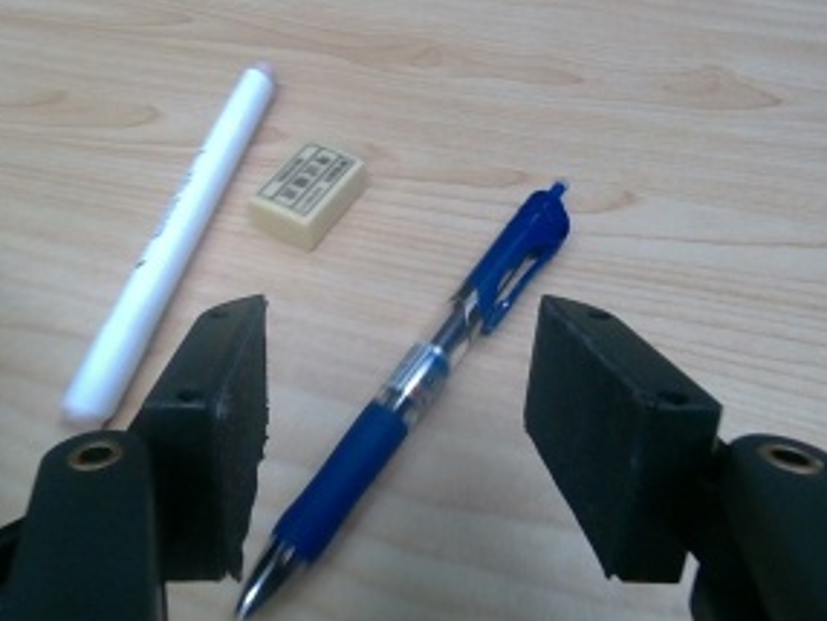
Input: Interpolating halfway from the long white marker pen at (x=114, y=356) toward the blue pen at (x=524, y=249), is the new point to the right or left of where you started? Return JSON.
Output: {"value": "right"}
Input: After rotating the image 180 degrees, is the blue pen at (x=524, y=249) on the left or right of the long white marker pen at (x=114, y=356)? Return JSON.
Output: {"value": "left"}
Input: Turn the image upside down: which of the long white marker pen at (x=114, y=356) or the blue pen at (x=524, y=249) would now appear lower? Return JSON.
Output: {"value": "the blue pen"}
